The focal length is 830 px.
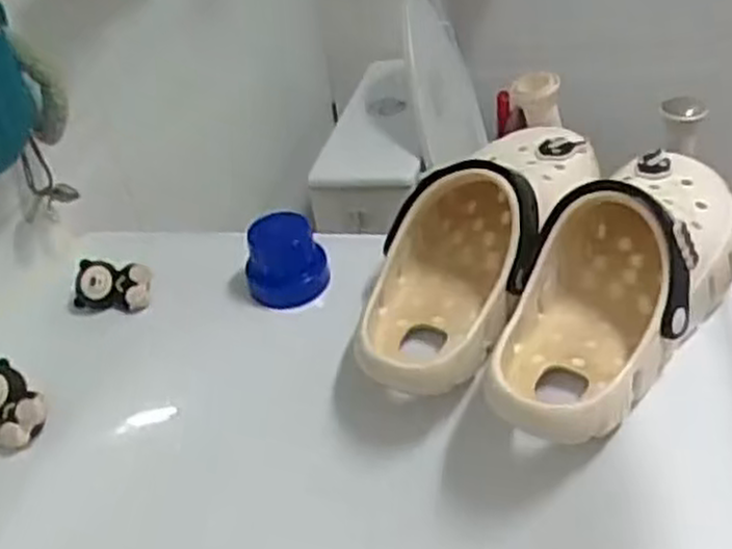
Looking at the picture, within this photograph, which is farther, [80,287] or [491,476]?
[80,287]

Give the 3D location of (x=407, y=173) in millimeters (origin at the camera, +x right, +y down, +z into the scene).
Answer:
(51, -126, 1028)

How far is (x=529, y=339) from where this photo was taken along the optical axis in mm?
525

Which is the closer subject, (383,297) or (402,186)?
(383,297)

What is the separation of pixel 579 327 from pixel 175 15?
715mm

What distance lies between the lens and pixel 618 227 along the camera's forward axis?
601mm

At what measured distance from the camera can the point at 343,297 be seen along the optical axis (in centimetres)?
64.0

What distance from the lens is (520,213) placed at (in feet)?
1.715

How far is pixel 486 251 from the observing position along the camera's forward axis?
0.605 metres

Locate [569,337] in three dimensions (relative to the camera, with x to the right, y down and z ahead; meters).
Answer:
(0.128, 0.040, 0.524)

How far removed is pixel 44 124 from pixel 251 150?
519mm

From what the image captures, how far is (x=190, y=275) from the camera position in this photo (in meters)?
0.656

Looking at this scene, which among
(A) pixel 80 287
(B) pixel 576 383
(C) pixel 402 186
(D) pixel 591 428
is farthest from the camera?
(C) pixel 402 186

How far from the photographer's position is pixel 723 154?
1.421 m

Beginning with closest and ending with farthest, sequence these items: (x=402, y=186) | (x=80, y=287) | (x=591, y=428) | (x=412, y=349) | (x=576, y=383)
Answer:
1. (x=591, y=428)
2. (x=576, y=383)
3. (x=412, y=349)
4. (x=80, y=287)
5. (x=402, y=186)

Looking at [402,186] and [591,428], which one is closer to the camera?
[591,428]

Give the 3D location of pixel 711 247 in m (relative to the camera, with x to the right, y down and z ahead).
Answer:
(0.221, -0.017, 0.528)

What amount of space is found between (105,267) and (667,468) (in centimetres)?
42.7

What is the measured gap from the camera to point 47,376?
0.571 m

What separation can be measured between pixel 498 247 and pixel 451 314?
0.235 ft

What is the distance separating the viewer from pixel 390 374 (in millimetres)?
519

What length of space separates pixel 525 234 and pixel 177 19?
66.9cm

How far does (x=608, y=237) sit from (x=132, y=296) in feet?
1.156
